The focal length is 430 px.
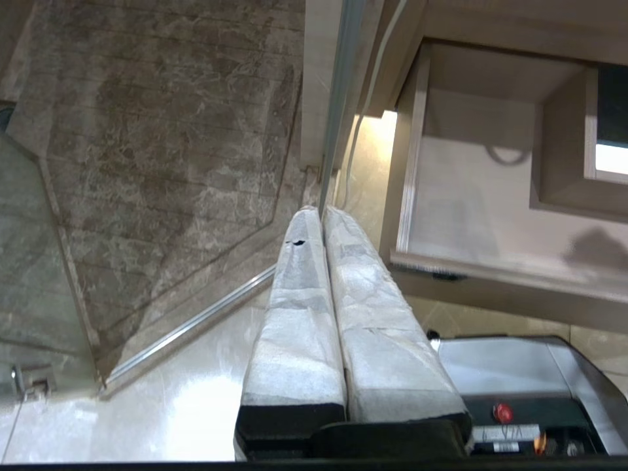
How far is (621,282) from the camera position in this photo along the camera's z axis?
68.3 cm

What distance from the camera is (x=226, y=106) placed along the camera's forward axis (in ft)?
3.148

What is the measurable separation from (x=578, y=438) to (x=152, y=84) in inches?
41.43

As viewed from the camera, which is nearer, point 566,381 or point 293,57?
point 566,381

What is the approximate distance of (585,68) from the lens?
2.048 ft

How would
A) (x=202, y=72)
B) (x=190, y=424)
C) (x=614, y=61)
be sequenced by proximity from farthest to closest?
1. (x=202, y=72)
2. (x=190, y=424)
3. (x=614, y=61)

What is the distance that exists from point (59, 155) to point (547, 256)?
95.5 cm

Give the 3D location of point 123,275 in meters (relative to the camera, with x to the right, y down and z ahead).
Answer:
(-0.378, 0.078, 0.819)

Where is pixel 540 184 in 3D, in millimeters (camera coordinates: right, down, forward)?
(353, -79, 695)

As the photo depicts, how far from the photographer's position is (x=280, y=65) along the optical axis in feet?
3.281

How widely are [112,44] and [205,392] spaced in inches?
32.49

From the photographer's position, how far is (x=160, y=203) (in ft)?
2.872

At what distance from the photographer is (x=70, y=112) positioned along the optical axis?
920 mm

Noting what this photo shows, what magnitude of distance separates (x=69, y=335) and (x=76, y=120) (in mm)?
496

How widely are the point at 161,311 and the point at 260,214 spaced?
0.278 m

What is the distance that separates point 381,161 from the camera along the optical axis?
37.93 inches

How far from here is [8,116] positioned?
90.9 centimetres

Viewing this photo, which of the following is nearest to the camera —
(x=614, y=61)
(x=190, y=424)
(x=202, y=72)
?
(x=614, y=61)

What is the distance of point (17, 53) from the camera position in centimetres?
96.1

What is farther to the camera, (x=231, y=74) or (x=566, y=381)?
(x=231, y=74)

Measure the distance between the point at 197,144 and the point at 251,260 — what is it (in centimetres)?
28.8

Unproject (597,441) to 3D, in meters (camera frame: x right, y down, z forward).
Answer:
(0.412, 0.302, 0.650)

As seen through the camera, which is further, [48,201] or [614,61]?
[48,201]
